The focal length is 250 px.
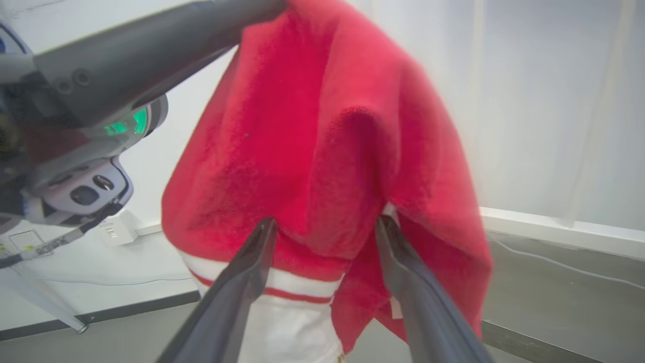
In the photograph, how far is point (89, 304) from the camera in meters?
0.852

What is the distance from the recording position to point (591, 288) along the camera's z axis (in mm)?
588

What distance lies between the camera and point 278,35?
0.300 ft

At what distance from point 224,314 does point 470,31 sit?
0.850 metres

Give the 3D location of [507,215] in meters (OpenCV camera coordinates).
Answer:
(0.433, 0.030, 0.565)

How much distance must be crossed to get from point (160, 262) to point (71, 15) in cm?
68.7

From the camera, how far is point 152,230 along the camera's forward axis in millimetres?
750

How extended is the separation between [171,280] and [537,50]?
128.5cm

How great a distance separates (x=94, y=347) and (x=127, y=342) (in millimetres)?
128

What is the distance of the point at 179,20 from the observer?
0.082 meters

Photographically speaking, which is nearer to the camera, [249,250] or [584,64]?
[249,250]

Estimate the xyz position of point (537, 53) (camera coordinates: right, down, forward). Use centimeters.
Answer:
(55.9, -38.7, 60.6)

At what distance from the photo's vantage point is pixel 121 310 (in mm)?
888

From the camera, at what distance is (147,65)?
82 millimetres

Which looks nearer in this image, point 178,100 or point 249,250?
point 249,250

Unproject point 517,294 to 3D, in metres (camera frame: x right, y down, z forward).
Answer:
(0.506, 0.237, 0.621)

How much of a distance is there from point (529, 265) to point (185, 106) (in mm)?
1041

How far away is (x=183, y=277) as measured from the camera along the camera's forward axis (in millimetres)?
845

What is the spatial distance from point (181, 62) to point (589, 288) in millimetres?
926

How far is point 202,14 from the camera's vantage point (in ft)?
0.274

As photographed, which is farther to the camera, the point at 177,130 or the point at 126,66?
the point at 177,130
